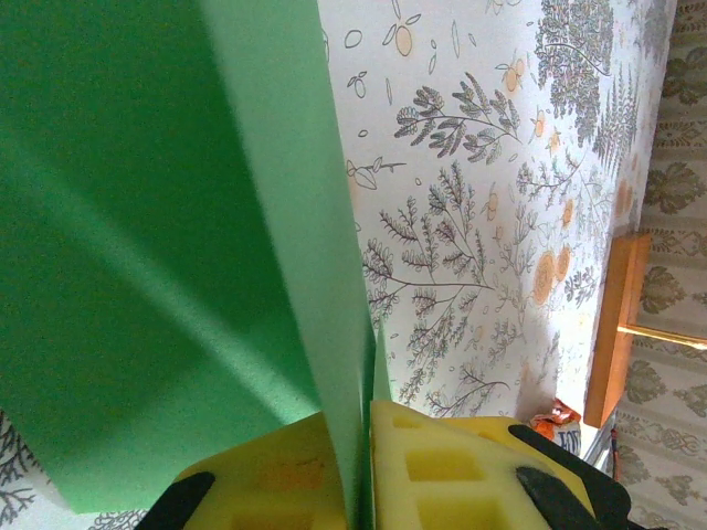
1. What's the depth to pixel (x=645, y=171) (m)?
0.521m
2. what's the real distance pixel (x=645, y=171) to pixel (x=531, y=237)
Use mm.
367mm
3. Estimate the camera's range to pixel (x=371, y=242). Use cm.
15.0cm
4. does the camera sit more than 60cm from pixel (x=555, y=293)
no
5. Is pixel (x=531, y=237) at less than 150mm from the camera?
no
